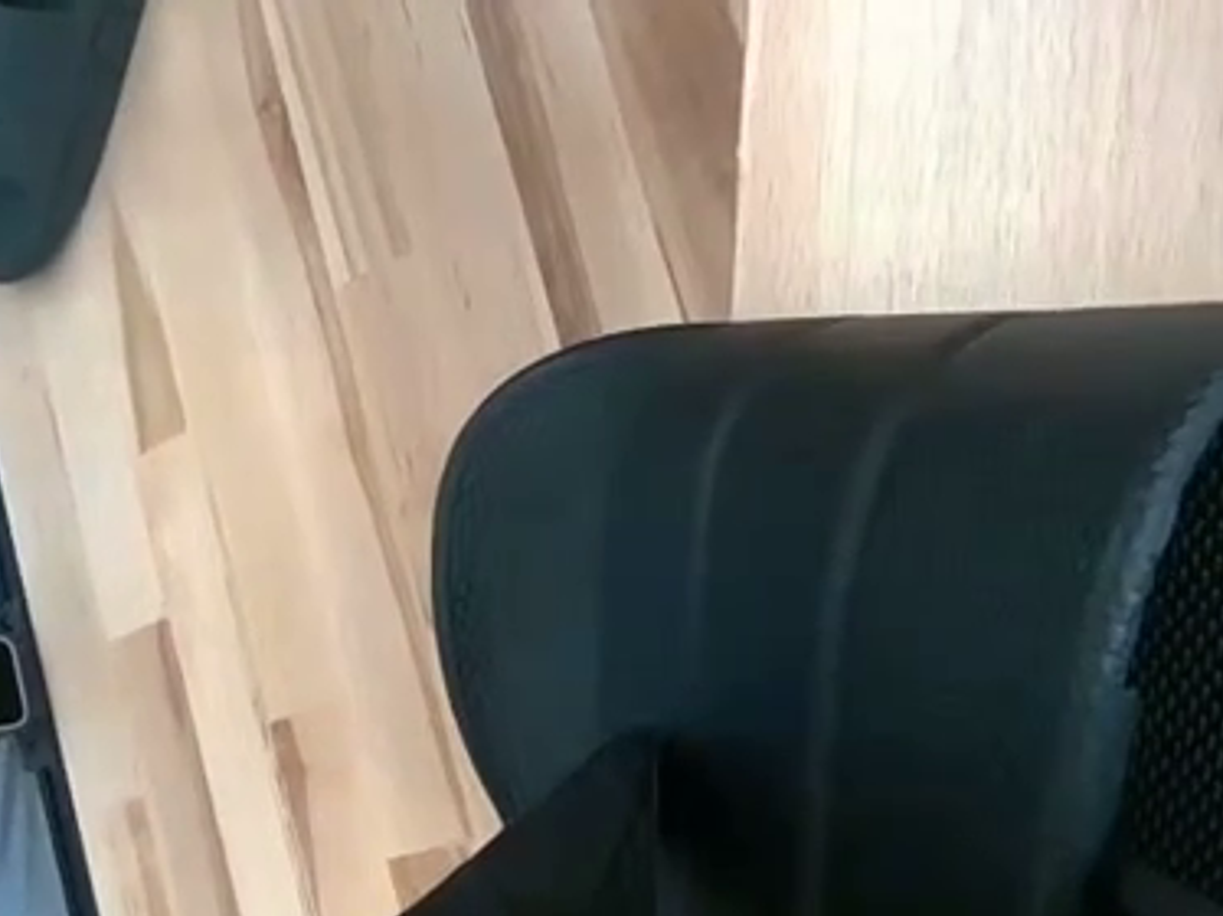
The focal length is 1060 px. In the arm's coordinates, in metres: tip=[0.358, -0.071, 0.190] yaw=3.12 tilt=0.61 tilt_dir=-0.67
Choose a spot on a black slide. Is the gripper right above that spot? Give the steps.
Black slide: pixel (985, 623)
Where the gripper would land: (780, 769)
Error right in the image ≈ 0.025 m
Error up in the image ≈ 0.016 m
Image right, in the arm's axes = (cos(yaw), sin(yaw)) = (cos(3.12), sin(3.12)) = (-1.000, 0.022)
Image up, in the arm's axes = (-sin(yaw), cos(yaw)) = (-0.022, -1.000)
Move = error right × image right + error up × image up = 0.025 × (-1.000, 0.022) + 0.016 × (-0.022, -1.000) = (-0.025, -0.015) m
Goal = tip + move = (0.358, -0.071) + (-0.025, -0.015) = (0.333, -0.086) m
Distance to move = √((-0.025)² + (-0.015)²) = 0.029 m
Lined up (within 0.02 m)? 0.029 ≥ 0.02, so no
